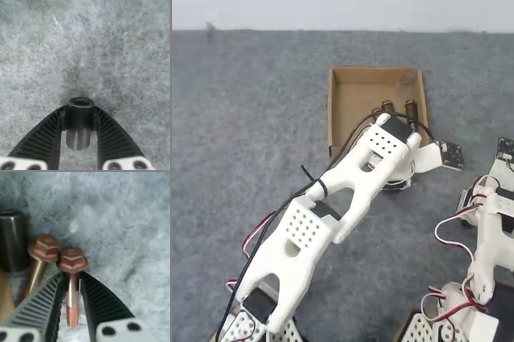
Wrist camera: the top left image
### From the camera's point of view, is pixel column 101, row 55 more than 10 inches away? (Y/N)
N

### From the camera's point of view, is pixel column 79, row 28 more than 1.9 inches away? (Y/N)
Y

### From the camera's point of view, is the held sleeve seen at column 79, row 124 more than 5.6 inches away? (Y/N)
N

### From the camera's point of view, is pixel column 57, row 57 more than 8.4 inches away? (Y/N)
N

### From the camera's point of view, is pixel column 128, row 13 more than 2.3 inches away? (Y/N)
Y

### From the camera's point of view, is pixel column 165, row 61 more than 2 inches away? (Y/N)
Y

